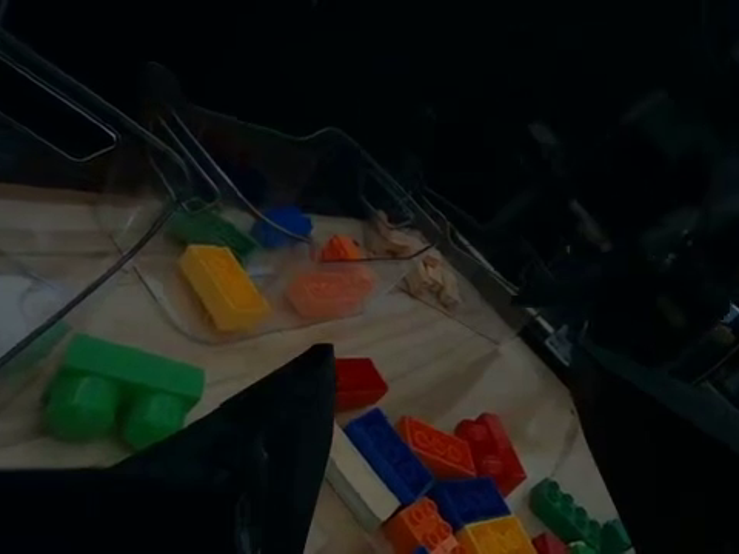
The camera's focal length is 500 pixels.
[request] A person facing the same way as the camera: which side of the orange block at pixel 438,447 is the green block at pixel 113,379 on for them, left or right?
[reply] left
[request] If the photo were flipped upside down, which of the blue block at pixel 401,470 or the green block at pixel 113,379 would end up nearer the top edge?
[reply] the blue block
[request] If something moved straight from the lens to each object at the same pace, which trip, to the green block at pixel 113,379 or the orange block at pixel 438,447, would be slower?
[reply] the orange block
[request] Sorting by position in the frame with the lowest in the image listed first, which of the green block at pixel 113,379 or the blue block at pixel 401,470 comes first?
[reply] the blue block
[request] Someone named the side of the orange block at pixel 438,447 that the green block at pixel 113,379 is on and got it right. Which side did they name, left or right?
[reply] left
